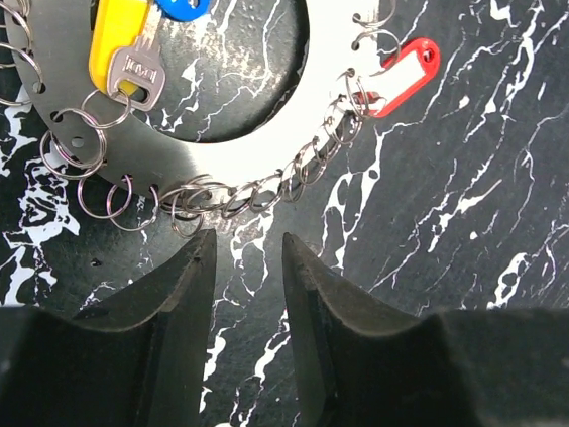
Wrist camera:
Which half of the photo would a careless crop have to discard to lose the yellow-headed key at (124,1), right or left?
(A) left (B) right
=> A
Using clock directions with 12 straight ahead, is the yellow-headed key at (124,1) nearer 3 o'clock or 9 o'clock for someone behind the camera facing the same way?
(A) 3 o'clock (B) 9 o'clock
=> B
